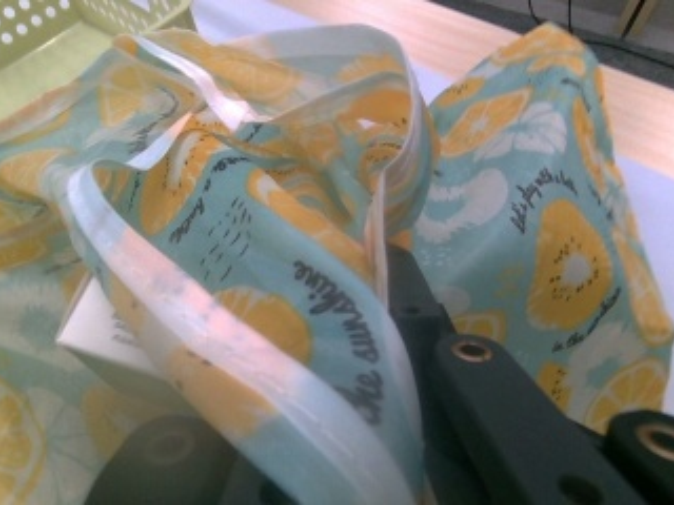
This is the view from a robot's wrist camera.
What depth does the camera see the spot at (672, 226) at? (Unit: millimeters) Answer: 273
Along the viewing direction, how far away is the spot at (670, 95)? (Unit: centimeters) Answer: 35.2
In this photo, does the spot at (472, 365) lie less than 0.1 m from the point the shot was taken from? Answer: Yes
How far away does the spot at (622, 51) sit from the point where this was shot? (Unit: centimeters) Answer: 126.3
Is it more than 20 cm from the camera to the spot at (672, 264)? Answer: Yes
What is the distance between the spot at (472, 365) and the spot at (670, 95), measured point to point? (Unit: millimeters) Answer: 392
